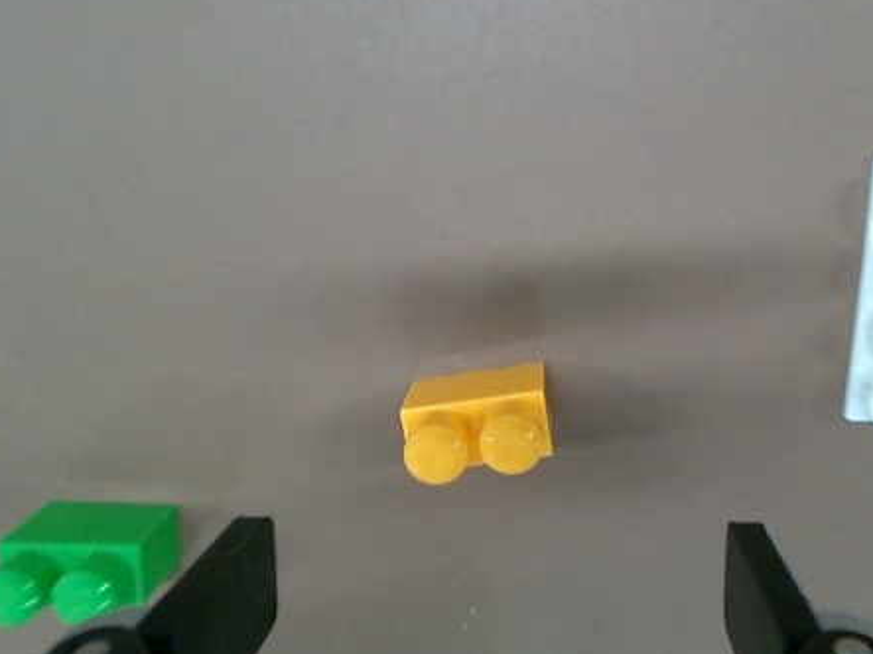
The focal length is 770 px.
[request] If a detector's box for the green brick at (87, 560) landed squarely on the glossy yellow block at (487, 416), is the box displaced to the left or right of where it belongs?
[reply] Right.
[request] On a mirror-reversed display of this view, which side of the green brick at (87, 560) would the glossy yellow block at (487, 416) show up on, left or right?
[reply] Left.
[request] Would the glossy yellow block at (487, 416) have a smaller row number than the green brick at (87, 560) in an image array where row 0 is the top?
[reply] Yes.
